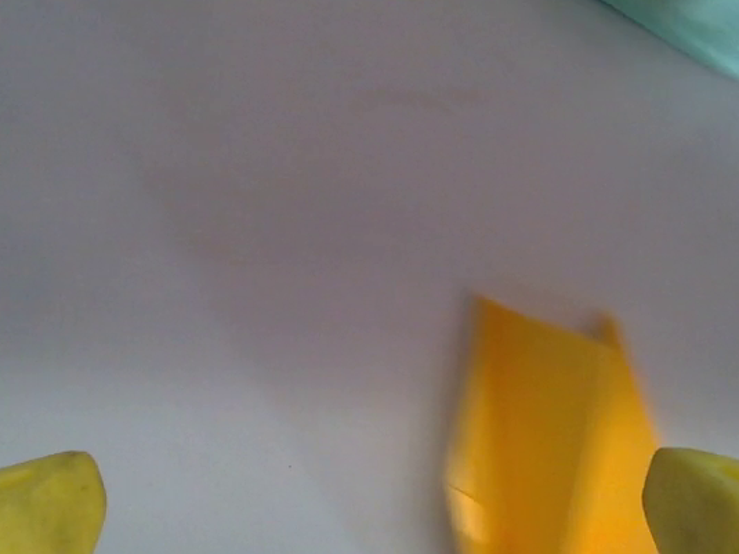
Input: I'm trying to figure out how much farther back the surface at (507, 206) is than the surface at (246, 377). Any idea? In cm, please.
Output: 4.0 centimetres
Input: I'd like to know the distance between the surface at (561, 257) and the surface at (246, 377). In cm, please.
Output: 17.3 centimetres
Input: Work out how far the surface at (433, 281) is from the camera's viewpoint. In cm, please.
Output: 27.6 centimetres
